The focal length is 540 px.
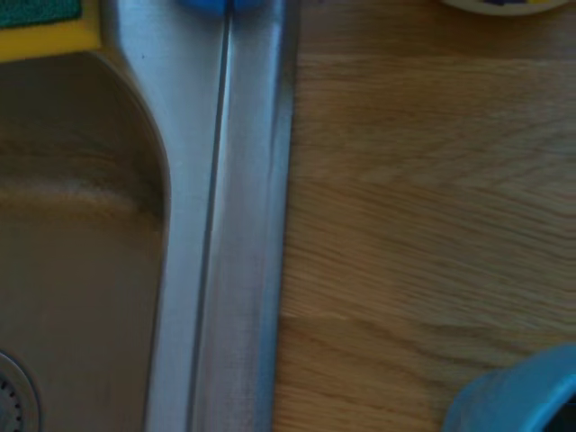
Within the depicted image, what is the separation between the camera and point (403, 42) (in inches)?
8.38

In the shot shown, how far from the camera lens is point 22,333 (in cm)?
38.6

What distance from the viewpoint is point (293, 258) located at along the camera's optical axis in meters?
0.200

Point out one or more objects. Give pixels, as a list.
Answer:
- mug (517, 400)

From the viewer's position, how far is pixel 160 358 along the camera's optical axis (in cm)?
18.5

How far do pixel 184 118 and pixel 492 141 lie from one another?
11.7cm

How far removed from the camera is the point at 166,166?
7.93 inches

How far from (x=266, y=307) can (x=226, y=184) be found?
0.156 feet

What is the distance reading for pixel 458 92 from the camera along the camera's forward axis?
0.685 ft

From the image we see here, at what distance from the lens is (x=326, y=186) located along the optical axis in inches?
8.04

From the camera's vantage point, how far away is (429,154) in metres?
0.205

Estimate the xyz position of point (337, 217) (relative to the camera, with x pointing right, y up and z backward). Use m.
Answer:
(0.016, 0.001, -0.202)

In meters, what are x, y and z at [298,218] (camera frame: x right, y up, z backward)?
(0.001, 0.000, -0.202)

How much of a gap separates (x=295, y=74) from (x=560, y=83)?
10.1cm

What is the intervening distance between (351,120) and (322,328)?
0.261ft
